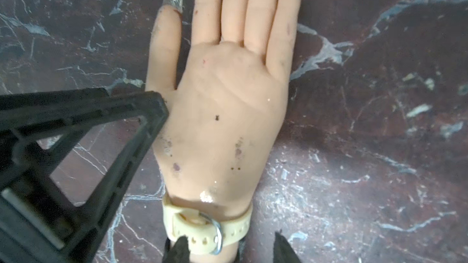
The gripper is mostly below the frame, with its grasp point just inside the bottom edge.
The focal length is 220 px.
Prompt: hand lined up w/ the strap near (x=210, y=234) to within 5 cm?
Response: Yes.

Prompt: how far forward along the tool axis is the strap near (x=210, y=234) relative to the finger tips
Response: ~2.0 cm.

